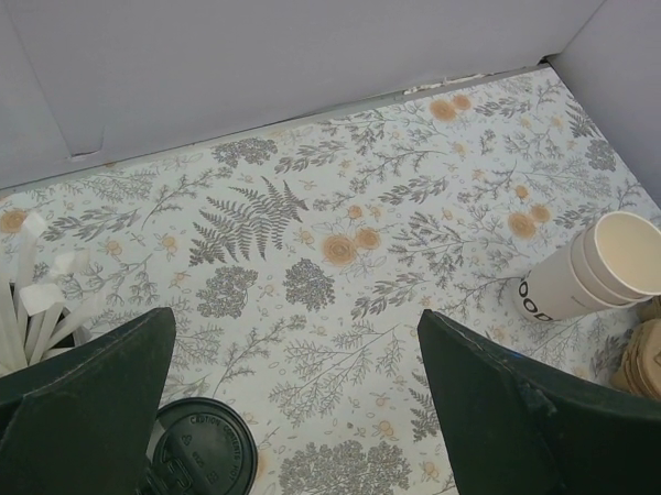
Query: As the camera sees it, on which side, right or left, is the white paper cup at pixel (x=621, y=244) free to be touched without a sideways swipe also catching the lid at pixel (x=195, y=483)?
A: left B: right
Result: B
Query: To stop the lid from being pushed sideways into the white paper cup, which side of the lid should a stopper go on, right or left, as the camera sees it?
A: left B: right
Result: B
